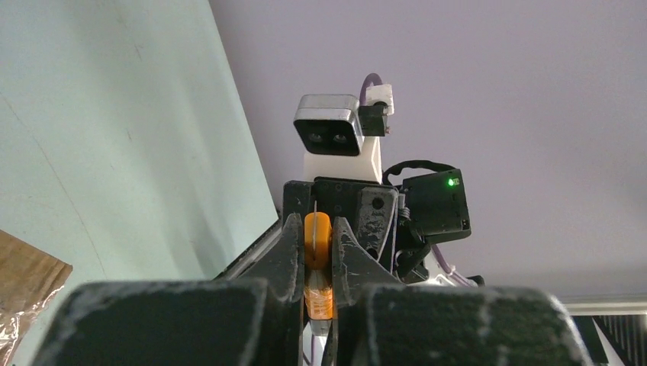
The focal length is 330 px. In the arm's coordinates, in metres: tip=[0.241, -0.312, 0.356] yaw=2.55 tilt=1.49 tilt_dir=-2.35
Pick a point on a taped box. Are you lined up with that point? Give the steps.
Taped box: pixel (34, 274)
Going straight down, the gripper lands at: (75, 262)
Gap right in the image: about -0.020 m
Gap up in the image: about -0.011 m
Image right, in the arm's axes = (cos(yaw), sin(yaw)) = (cos(2.55), sin(2.55)) = (-0.830, 0.558)
Image up, in the arm's axes = (-sin(yaw), cos(yaw)) = (-0.558, -0.830)
Move = gap right * image right + gap up * image up = -0.020 * (-0.830, 0.558) + (-0.011) * (-0.558, -0.830) = (0.023, -0.002) m
Target = tip + move = (0.241, -0.312) + (0.023, -0.002) = (0.264, -0.314) m
Distance to move = sqrt(0.023^2 + (-0.002)^2) = 0.023 m
Lined up (within 0.02 m)? 0.023 >= 0.02, so no
